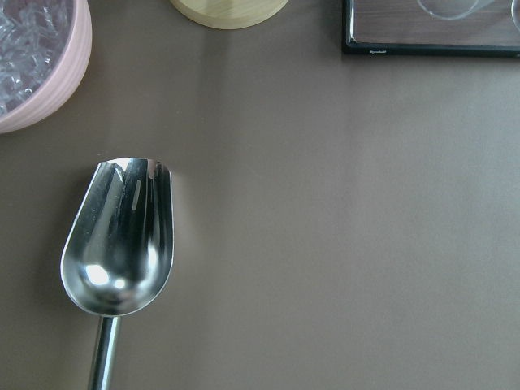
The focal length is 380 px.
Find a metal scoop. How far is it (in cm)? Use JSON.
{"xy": [123, 244], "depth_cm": 35.3}
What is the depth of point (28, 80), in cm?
32.4
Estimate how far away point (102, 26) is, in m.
0.388
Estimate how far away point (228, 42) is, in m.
0.387
